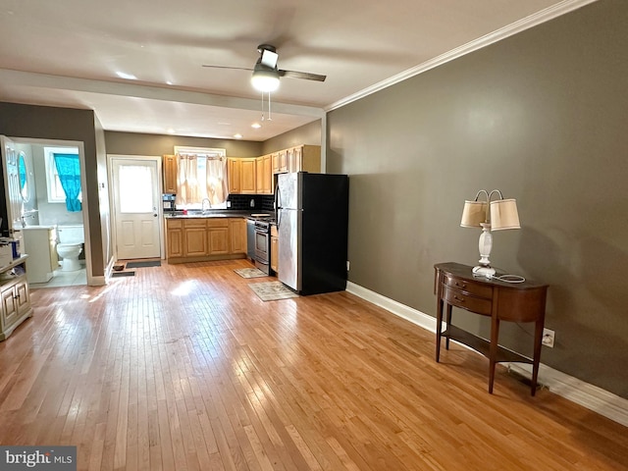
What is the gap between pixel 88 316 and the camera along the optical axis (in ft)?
12.6

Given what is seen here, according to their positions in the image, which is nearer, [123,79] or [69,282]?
[123,79]

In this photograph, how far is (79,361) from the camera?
2.79 m

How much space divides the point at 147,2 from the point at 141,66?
1.32m

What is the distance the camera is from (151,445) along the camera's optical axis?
187 cm

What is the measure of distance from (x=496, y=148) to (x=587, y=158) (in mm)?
683

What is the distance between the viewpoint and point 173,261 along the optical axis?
267 inches

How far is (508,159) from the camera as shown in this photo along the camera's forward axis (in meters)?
2.73

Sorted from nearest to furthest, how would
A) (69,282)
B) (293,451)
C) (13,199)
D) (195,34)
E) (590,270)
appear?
(293,451) < (590,270) < (195,34) < (13,199) < (69,282)

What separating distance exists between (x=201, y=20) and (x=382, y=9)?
1319mm

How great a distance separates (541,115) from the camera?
2498 mm

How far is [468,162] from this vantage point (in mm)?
3078

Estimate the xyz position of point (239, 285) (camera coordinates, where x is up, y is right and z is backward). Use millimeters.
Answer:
(-747, -1118, -5234)

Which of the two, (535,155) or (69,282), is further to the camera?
(69,282)

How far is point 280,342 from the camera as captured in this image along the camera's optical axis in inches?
126

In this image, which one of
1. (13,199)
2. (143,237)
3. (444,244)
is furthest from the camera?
(143,237)

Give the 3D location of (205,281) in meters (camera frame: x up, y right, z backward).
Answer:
(-0.72, -1.71, -5.46)

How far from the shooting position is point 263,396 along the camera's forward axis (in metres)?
2.34

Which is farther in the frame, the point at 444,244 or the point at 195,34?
the point at 444,244

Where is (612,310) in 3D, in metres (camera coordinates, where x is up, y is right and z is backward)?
(-0.47, 1.86, -2.16)

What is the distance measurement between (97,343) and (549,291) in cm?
372

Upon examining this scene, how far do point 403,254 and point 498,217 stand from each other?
1.57 meters

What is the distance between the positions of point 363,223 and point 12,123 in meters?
4.69
